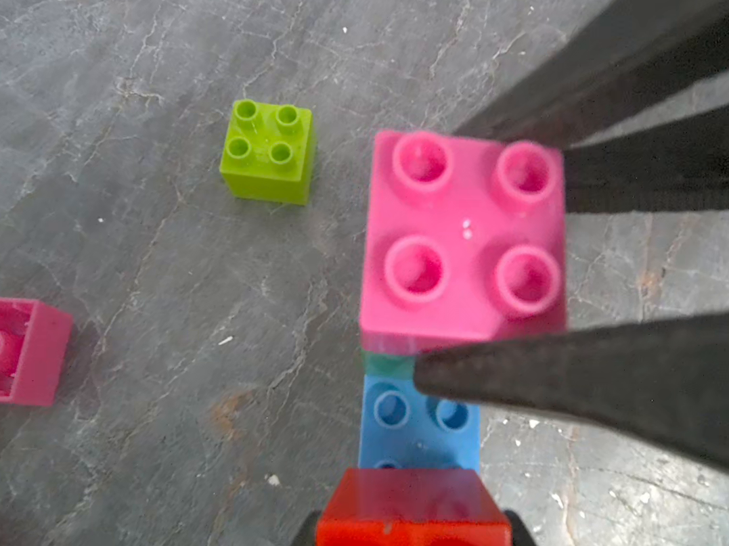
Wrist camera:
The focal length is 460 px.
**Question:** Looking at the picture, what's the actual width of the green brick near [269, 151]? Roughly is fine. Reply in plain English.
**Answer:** The real-world width of the green brick near [269, 151] is close to 3 centimeters.

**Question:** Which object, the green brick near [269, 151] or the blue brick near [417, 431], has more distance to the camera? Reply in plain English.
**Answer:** In this photo, of the green brick near [269, 151] and the blue brick near [417, 431], the more distant one is the green brick.

